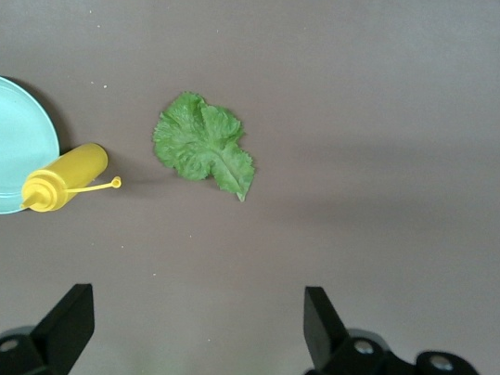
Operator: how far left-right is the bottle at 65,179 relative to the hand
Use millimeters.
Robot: 159 left
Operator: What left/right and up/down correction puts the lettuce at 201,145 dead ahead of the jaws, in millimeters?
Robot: 20 left, 47 up
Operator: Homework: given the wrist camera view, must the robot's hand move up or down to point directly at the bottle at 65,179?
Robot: up
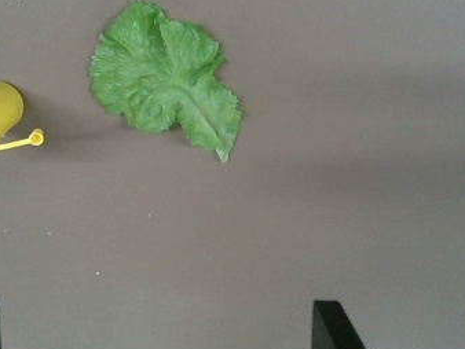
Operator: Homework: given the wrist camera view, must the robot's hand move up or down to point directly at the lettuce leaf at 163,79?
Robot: up
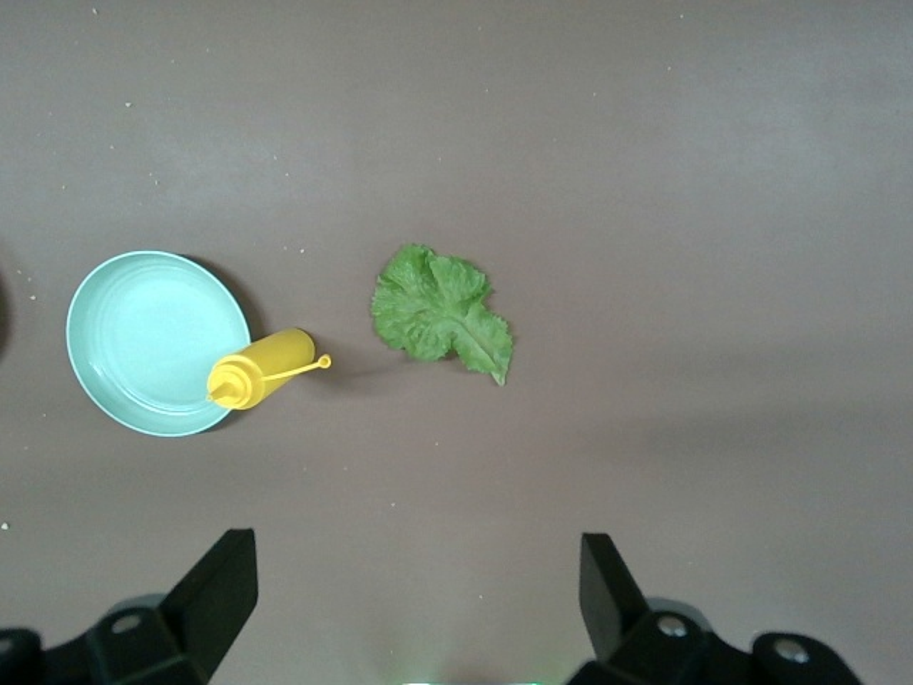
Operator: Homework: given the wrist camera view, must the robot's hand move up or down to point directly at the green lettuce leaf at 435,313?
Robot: up
